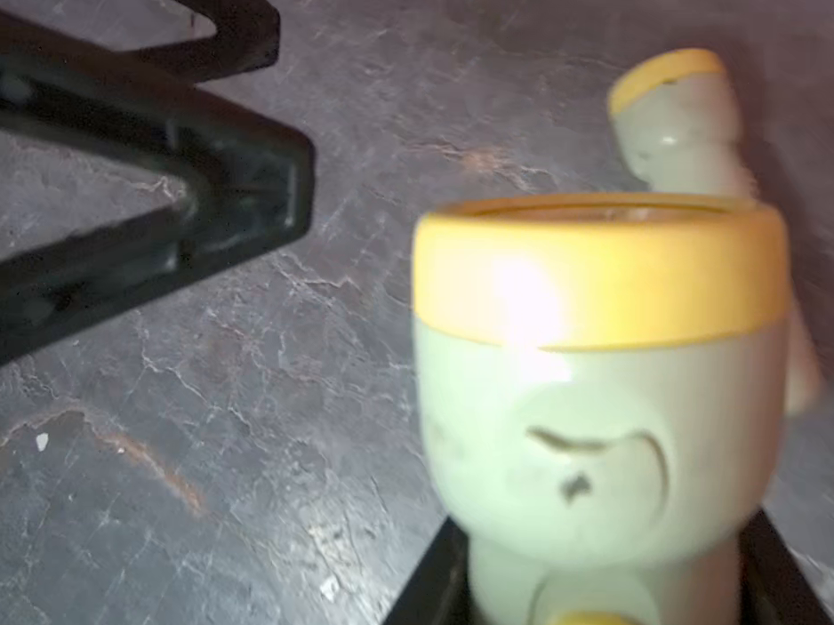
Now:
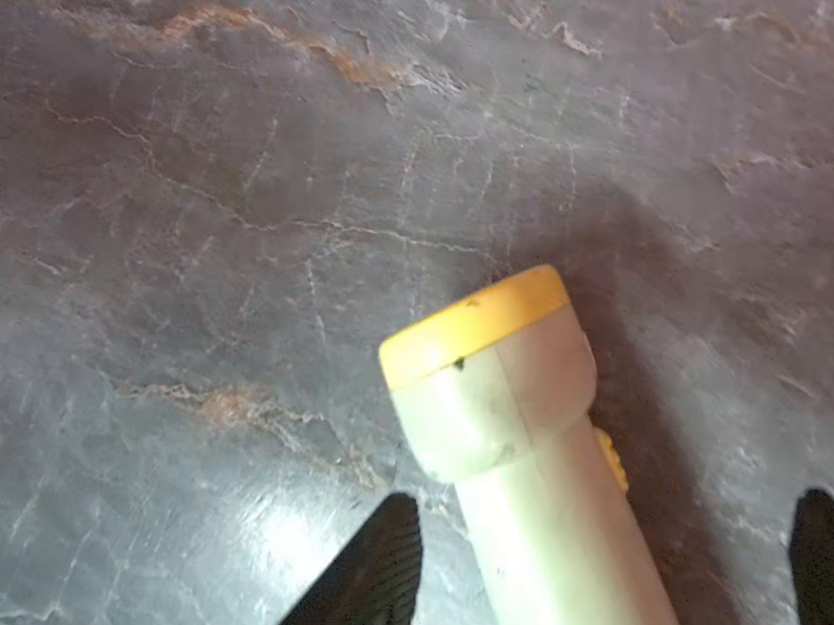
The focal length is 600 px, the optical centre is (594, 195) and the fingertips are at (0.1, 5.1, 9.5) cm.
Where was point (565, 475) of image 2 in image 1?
[724, 163]
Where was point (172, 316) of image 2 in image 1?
[446, 103]
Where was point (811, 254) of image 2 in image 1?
out of view
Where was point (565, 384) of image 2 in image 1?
[728, 111]
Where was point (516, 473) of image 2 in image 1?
[696, 155]
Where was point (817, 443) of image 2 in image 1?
out of view
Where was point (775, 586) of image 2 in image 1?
out of view
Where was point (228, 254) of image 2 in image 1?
[488, 68]
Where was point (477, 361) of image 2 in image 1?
[679, 82]
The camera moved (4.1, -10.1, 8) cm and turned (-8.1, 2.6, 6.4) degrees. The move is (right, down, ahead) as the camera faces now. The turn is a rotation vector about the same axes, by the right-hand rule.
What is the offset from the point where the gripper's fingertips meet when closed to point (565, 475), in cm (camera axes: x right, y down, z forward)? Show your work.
In image 1: (724, 163)
Lens distortion: small
Without the rotation = (724, 163) rotated by (8.1, -2.6, -6.4) degrees = (689, 64)
Parallax in y = 64 - 475 = -411 px
Pixels from centre = 64 - 195 = -131 px
Depth = (focal length * move down - pixels from centre * move ahead) / parallax = (600 * (-10.1) - (-131) * 8) / (-411) = (-6060 - (-1048)) / (-411) = -5012 / (-411) = 12.2 cm
Right of the camera: about -0.6 cm
Down from the camera: about 5.3 cm
From the fingertips = (right, down, depth) - fingertips = (-0.6, 5.3, 12.2) - (0.1, 5.1, 9.5) = (-0.7, 0.2, 2.7) cm
Between the fingers? no
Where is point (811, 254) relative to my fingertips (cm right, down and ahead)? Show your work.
In image 1: out of view, so can't triangulate
Depth by eye: about 16.1 cm
Right of the camera = (x - centre x) * depth / focal length = (811 - 594) * 16.1 / 600 = 5.8 cm
Down from the camera = (y - centre y) * depth / focal length = (254 - 195) * 16.1 / 600 = 1.6 cm
From the fingertips = (right, down, depth) - fingertips = (5.8, 1.6, 16.1) - (0.1, 5.1, 9.5) = (5.7, -3.5, 6.6) cm
Between the fingers? no
